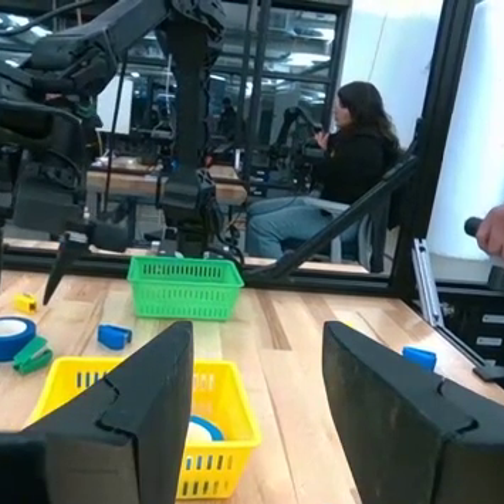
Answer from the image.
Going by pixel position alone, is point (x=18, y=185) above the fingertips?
Yes.
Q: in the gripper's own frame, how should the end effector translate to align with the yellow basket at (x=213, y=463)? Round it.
Left: 1cm, down: 18cm.
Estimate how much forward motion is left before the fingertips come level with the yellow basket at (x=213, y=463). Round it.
14cm.
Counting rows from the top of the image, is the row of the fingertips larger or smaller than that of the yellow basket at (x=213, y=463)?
Smaller.
